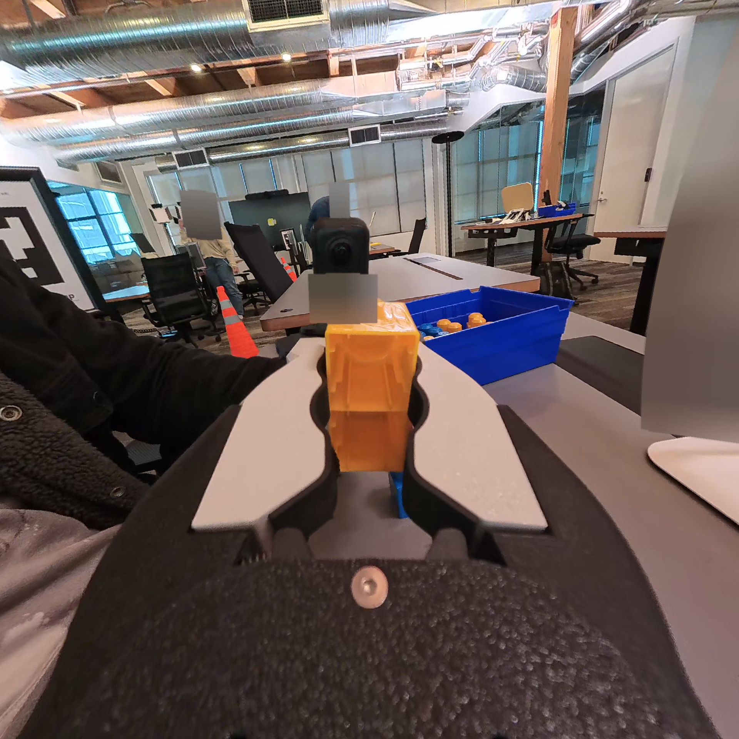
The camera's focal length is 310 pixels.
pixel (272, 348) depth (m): 0.78
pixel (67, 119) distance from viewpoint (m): 4.03
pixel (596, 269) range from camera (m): 4.46
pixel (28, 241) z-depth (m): 0.63
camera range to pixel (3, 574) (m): 0.24
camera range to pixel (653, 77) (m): 3.81
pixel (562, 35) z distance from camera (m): 3.33
